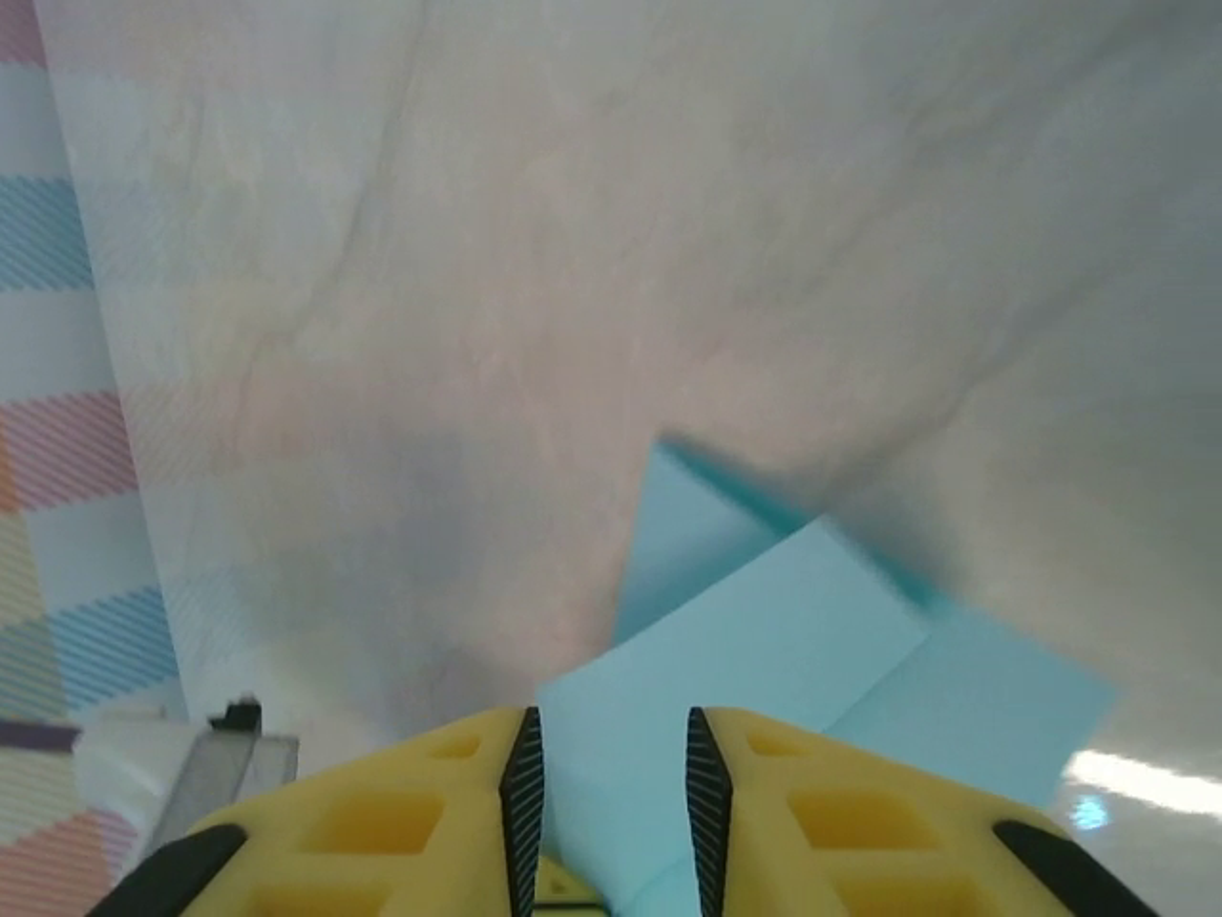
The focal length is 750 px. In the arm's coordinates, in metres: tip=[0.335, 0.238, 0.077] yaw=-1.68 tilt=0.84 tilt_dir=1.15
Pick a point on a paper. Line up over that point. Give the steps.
Paper: at (808, 619)
Going straight down, the gripper lands at: (873, 596)
Error right in the picture ≈ -0.012 m
Error up in the picture ≈ -0.008 m
Picture right, in the arm's axes = (cos(yaw), sin(yaw)) = (cos(-1.68), sin(-1.68)) = (-0.109, -0.994)
Picture up, in the arm's axes = (-sin(yaw), cos(yaw)) = (0.994, -0.109)
Move = error right × picture right + error up × picture up = -0.012 × (-0.109, -0.994) + (-0.008) × (0.994, -0.109) = (-0.007, 0.013) m
Goal = tip + move = (0.335, 0.238) + (-0.007, 0.013) = (0.328, 0.251) m
Distance to move = √((-0.007)² + 0.013²) = 0.015 m
Already lined up (within 0.02 m)? 0.015 < 0.02, so yes
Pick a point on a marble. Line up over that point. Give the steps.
Marble: at (430, 253)
Going straight down, the gripper lands at: (873, 596)
Error right in the picture ≈ -0.142 m
Error up in the picture ≈ 0.067 m
Picture right, in the arm's axes = (cos(yaw), sin(yaw)) = (cos(-1.68), sin(-1.68)) = (-0.109, -0.994)
Picture up, in the arm's axes = (-sin(yaw), cos(yaw)) = (0.994, -0.109)
Move = error right × picture right + error up × picture up = -0.142 × (-0.109, -0.994) + 0.067 × (0.994, -0.109) = (0.082, 0.134) m
Goal = tip + move = (0.335, 0.238) + (0.082, 0.134) = (0.417, 0.372) m
Distance to move = √(0.082² + 0.134²) = 0.157 m
Already lined up (within 0.02 m)? 0.157 ≥ 0.02, so no
